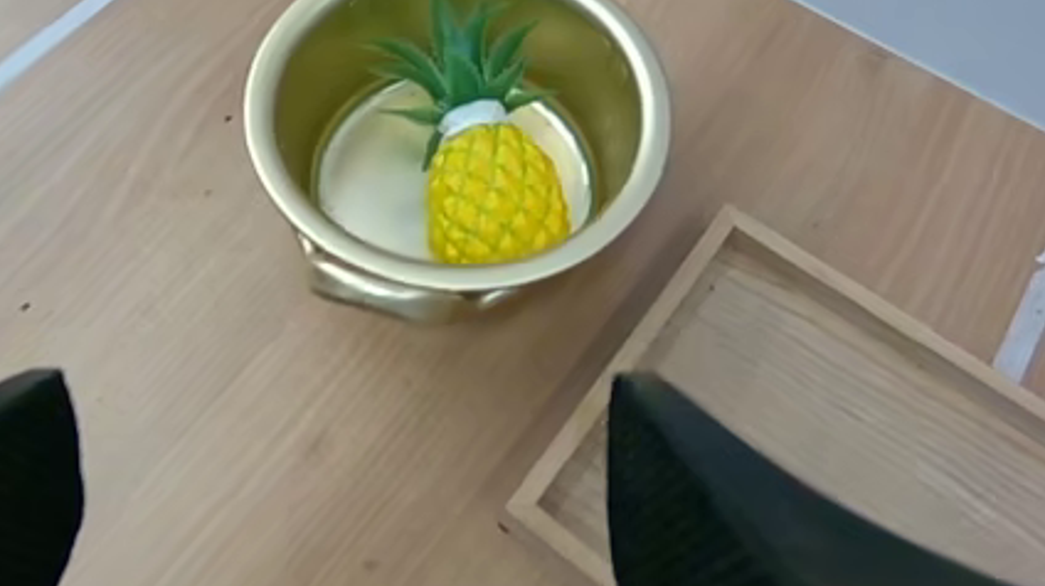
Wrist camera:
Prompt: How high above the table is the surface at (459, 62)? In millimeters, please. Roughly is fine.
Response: 52

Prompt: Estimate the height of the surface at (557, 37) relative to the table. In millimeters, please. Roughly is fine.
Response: 47

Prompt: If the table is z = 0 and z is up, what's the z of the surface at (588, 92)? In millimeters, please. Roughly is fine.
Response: 36

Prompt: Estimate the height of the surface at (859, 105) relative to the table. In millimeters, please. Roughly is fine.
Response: 0

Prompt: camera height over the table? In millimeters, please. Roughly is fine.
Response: 371

